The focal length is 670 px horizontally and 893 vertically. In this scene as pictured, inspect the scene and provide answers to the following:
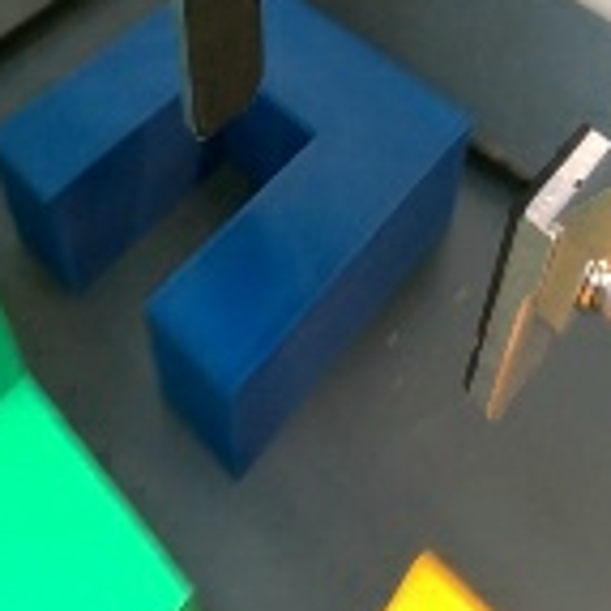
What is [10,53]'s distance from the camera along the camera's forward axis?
259 mm

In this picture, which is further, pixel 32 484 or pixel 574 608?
pixel 574 608

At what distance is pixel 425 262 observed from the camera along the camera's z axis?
0.697ft

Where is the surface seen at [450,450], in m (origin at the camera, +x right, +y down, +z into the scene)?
(0.039, 0.030, 0.180)

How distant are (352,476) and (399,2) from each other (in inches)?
5.29

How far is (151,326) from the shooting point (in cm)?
16.5

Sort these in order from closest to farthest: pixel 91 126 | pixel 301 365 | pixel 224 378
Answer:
pixel 224 378 < pixel 301 365 < pixel 91 126

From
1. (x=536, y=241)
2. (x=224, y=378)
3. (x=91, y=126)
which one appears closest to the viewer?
(x=536, y=241)

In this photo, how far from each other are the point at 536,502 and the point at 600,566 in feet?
0.062

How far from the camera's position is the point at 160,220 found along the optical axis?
21.9 cm

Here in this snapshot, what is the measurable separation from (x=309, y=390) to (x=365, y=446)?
20 mm

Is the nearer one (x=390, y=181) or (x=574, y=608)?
(x=574, y=608)

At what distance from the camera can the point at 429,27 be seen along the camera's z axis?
0.237 meters

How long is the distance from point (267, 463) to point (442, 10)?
13.5 cm

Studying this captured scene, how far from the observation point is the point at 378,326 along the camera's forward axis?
0.655 feet

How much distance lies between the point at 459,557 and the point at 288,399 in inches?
2.08

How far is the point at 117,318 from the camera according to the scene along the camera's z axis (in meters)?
0.198

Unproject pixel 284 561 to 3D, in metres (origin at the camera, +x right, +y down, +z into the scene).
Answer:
(-0.005, 0.048, 0.163)

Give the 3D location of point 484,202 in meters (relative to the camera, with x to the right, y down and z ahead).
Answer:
(0.060, -0.026, 0.226)

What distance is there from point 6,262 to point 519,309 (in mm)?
159

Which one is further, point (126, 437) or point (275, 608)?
point (126, 437)

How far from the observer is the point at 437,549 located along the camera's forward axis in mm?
166

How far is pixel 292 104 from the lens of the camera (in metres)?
0.201
